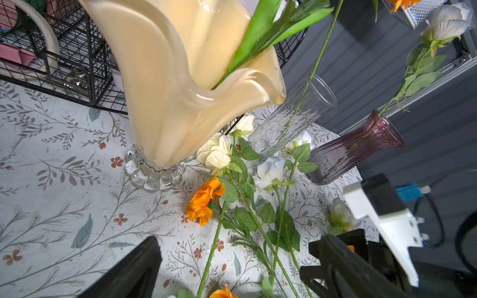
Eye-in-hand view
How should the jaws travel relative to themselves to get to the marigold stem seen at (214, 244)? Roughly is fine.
Go 0.03 meters left, 0.13 meters down and 0.09 meters forward.
